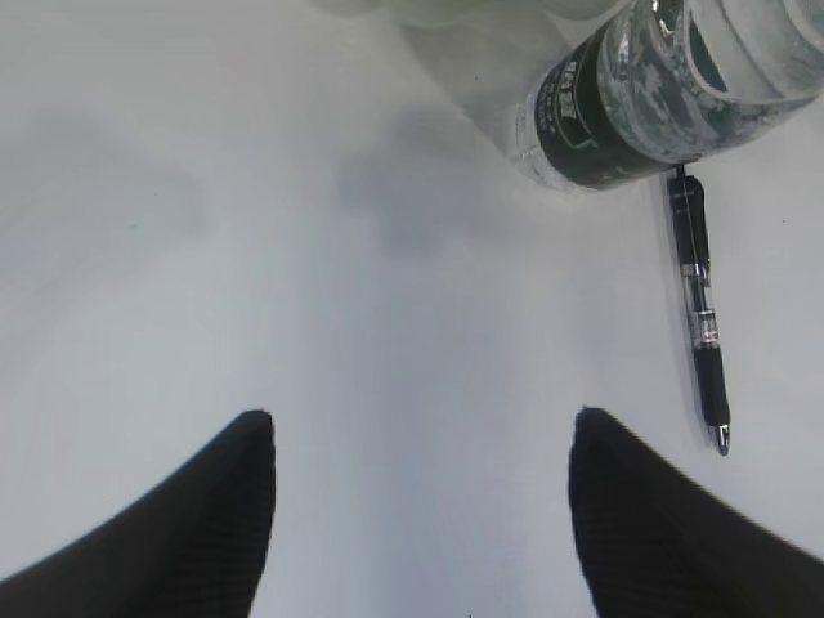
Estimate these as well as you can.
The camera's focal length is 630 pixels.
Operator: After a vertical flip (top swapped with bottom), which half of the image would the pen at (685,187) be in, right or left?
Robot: right
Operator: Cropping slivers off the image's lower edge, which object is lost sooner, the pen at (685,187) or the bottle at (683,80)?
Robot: the pen
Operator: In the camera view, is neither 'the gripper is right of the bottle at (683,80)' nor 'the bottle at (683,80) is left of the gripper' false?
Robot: no
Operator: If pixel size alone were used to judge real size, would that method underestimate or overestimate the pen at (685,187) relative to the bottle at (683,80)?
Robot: underestimate
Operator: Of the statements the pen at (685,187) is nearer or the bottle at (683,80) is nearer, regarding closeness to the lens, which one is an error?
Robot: the pen is nearer
